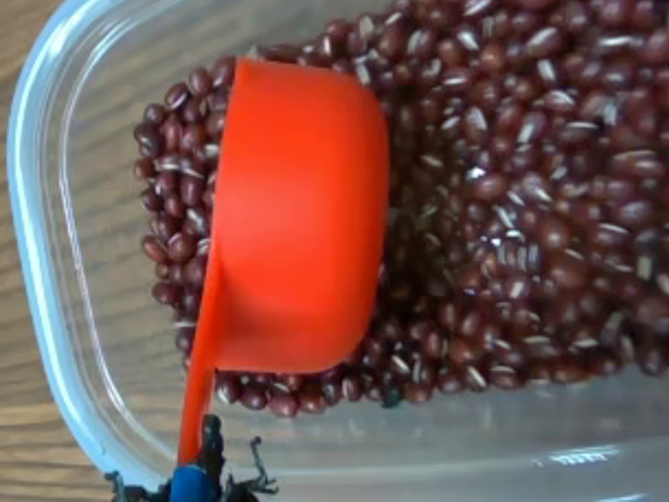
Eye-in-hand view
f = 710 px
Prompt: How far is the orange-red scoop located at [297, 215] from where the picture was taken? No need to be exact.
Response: 0.12 metres.

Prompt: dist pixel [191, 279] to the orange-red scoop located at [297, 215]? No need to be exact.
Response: 0.06 metres.

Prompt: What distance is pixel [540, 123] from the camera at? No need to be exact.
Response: 0.16 metres.

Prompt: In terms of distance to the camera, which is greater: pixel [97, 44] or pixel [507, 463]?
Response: Pixel [507, 463].

